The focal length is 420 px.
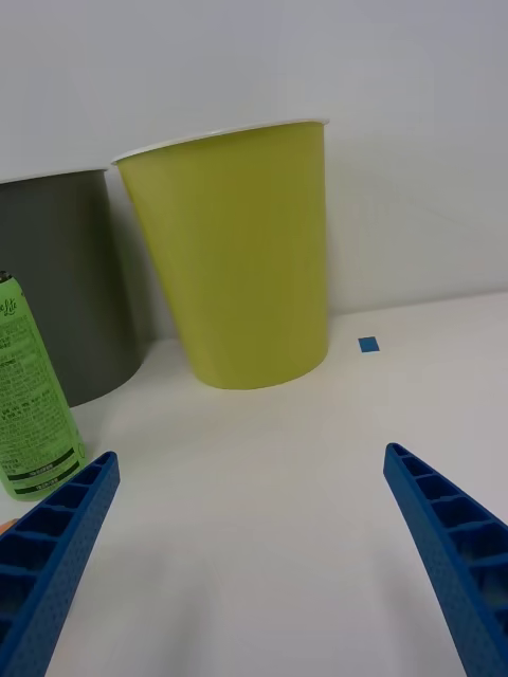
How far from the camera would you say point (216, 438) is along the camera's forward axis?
1.149 feet

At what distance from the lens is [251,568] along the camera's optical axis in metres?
0.230

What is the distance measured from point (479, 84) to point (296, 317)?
1.103 ft

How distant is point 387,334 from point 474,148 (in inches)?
9.41

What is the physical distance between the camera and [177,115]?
480 millimetres

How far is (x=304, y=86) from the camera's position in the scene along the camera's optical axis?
0.461 metres

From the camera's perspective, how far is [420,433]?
31.1 cm

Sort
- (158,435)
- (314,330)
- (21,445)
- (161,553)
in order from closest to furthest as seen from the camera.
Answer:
1. (161,553)
2. (21,445)
3. (158,435)
4. (314,330)

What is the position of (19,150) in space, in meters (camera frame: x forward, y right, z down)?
(0.502, -0.285, -0.231)

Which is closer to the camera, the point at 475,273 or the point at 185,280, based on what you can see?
the point at 185,280

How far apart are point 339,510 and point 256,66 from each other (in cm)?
45.8

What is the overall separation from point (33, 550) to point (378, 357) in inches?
14.89

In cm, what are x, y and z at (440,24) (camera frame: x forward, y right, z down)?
(43.2, 19.7, -33.0)

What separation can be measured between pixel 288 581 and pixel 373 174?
446mm

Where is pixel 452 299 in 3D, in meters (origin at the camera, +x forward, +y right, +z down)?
(0.542, 0.262, -0.052)

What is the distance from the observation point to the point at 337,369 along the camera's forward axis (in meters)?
0.424

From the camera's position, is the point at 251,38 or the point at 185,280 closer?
the point at 185,280

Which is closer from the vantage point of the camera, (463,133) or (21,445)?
(21,445)

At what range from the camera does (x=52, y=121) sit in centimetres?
48.8

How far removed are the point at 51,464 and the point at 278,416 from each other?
18.5 centimetres

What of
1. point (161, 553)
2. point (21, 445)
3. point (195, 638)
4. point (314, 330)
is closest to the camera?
point (195, 638)

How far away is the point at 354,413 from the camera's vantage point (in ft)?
1.144

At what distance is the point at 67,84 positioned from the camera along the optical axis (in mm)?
472
